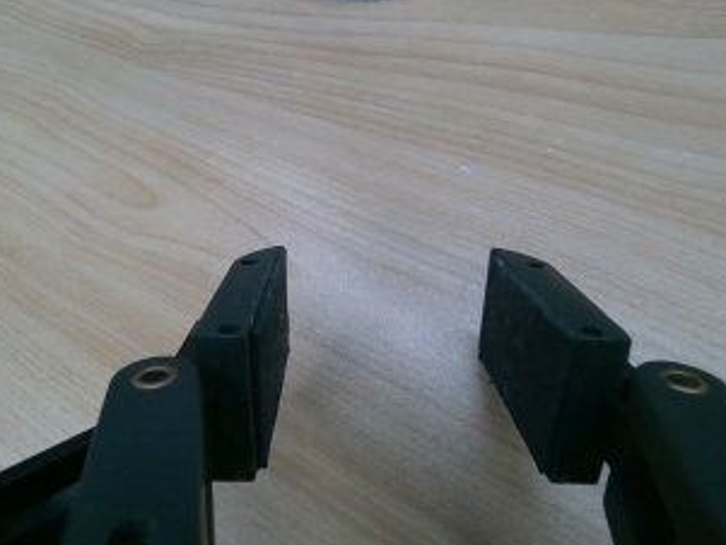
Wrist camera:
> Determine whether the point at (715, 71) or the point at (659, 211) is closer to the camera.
The point at (659, 211).
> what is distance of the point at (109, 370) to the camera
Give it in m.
0.120m.
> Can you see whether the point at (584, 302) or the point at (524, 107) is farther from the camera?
The point at (524, 107).
